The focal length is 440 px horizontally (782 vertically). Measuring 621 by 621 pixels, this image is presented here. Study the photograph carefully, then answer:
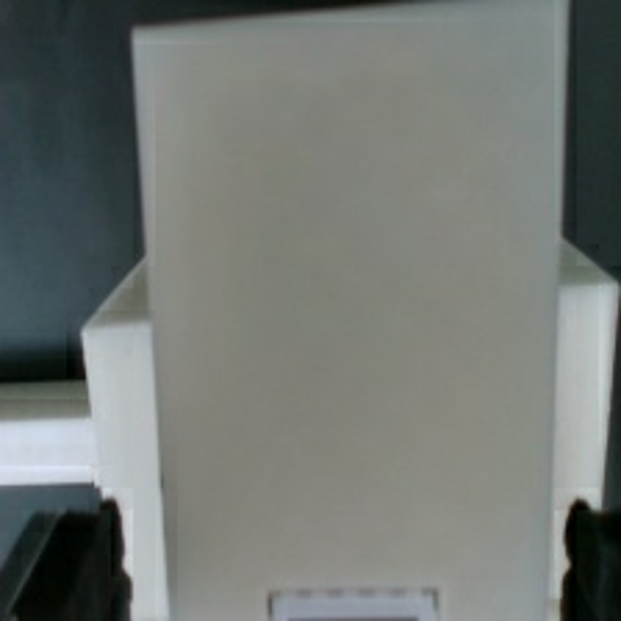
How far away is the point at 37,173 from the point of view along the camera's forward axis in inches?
9.01

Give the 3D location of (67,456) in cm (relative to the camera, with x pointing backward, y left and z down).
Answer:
(-23.0, 12.9, 4.4)

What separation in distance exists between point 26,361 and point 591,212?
307 mm

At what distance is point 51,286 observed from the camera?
238 mm

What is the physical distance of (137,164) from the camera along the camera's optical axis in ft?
0.75

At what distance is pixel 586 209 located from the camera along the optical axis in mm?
225

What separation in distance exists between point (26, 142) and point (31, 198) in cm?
1.6

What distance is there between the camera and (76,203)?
231 millimetres

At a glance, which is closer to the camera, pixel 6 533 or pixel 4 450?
pixel 4 450

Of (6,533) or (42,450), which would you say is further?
(6,533)

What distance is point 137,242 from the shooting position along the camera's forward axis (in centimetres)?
23.4

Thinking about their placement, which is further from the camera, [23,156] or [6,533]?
[6,533]

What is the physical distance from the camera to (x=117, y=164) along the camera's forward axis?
0.746 ft

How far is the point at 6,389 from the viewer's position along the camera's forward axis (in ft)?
0.79

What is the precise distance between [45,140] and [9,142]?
19 mm

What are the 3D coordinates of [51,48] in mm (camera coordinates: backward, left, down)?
(-219, 131, -72)

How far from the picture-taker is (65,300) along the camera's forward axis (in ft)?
0.79

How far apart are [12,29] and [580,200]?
29.0 cm

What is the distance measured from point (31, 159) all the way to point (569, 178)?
0.906ft

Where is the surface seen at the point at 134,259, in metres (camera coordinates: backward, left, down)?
(-0.236, 0.097, -0.014)
